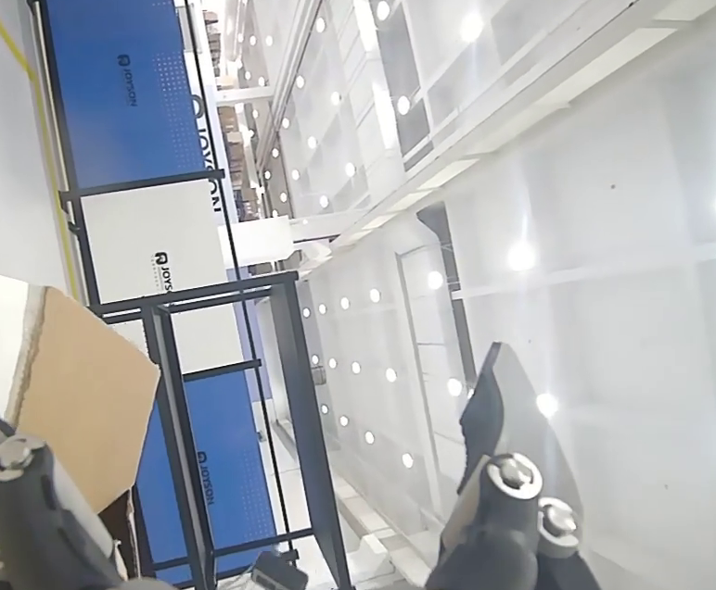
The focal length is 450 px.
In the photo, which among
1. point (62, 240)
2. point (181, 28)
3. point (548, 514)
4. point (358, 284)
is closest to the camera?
point (548, 514)

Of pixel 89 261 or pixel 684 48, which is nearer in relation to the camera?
pixel 89 261

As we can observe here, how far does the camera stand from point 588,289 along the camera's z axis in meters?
5.122

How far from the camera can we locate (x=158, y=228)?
3.030 metres

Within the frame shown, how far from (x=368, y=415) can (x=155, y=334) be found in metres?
6.409

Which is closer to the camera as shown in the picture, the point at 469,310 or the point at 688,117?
the point at 688,117

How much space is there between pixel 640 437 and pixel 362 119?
4.730 meters

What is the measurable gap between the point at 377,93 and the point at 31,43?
4.088 meters

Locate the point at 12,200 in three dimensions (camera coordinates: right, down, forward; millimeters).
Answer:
(-1697, -486, 1947)

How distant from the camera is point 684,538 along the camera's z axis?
13.506 feet

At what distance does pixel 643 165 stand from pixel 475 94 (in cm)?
189.9

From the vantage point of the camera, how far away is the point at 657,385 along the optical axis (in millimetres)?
4579

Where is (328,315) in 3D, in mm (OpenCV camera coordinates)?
(-471, 330, 7206)

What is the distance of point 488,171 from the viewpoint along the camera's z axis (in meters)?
5.974

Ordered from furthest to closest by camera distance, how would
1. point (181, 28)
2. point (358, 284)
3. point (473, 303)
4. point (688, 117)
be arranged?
point (358, 284) → point (473, 303) → point (688, 117) → point (181, 28)

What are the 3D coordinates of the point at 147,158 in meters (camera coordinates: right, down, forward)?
(-1.476, -0.974, 2.990)

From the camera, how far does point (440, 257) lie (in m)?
6.226

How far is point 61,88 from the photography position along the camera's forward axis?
9.044ft

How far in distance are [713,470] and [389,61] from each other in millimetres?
5402

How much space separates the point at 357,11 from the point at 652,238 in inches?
157.94

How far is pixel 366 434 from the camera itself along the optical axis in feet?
23.453

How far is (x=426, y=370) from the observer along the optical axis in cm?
638.8

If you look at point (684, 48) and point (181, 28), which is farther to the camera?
point (684, 48)
